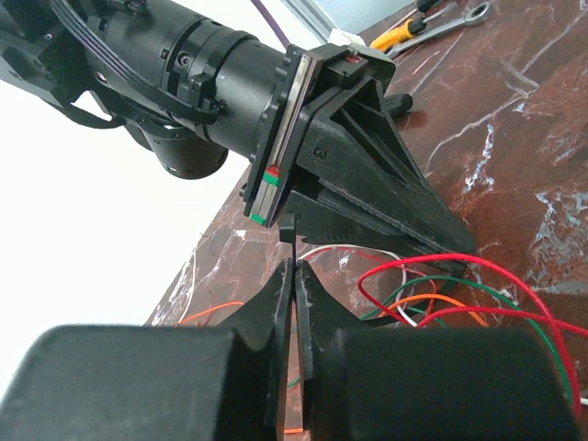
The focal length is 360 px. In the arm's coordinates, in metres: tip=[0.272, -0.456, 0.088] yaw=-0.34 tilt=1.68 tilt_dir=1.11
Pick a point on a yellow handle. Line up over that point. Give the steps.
Yellow handle: pixel (401, 34)
Where the gripper would land: (409, 344)
Error right in the image ≈ 0.093 m (measured parallel to the ground, though from here the point appears left of the landing spot)
Error up in the image ≈ 0.337 m
Image right, in the arm's axes = (cos(yaw), sin(yaw)) = (cos(-0.34), sin(-0.34)) = (0.943, -0.333)
Image up, in the arm's axes = (-sin(yaw), cos(yaw)) = (0.333, 0.943)
Move = error right × image right + error up × image up = 0.093 × (0.943, -0.333) + 0.337 × (0.333, 0.943) = (0.200, 0.287) m
Target = tip + move = (0.272, -0.456) + (0.200, 0.287) = (0.472, -0.169) m
Length of the move = √(0.200² + 0.287²) = 0.350 m
Already lined up (within 0.02 m)? 0.350 ≥ 0.02, so no
